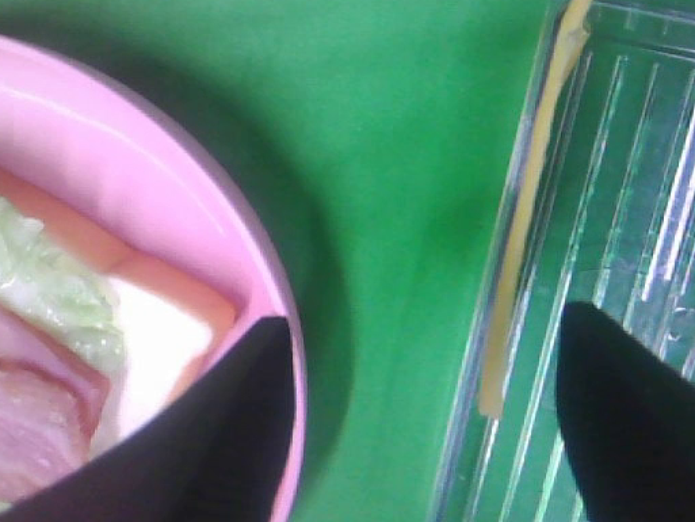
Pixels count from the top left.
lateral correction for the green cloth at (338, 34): Left.
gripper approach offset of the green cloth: 11.2 centimetres.
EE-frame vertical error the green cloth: Up by 4.0 centimetres.
